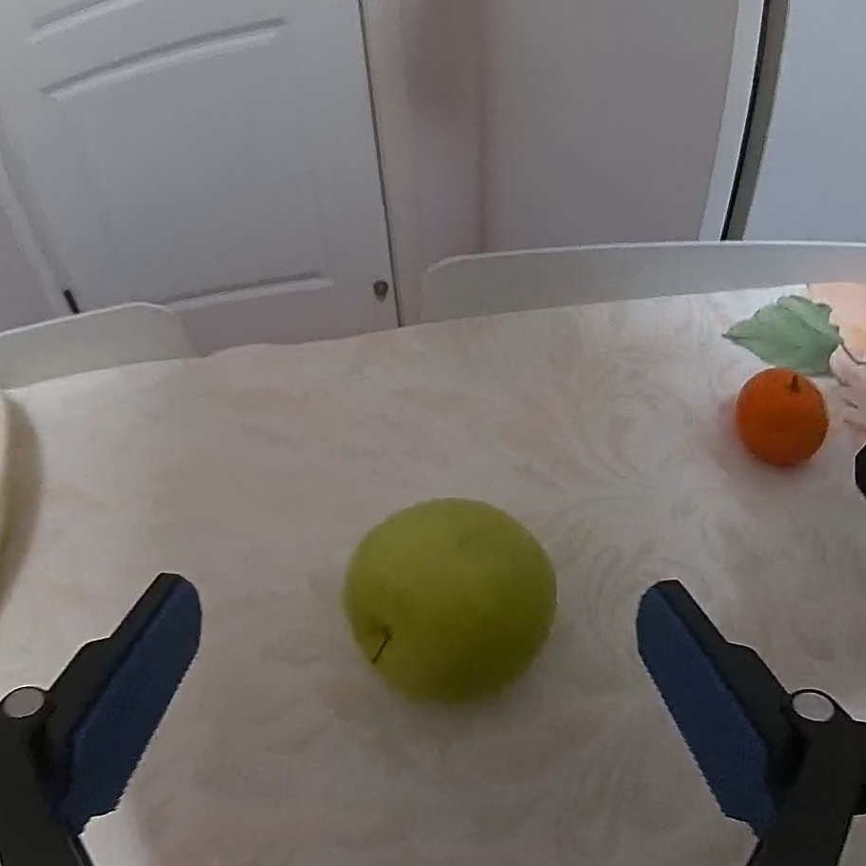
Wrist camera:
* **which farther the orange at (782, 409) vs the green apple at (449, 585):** The orange.
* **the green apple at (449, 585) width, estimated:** 2 inches.
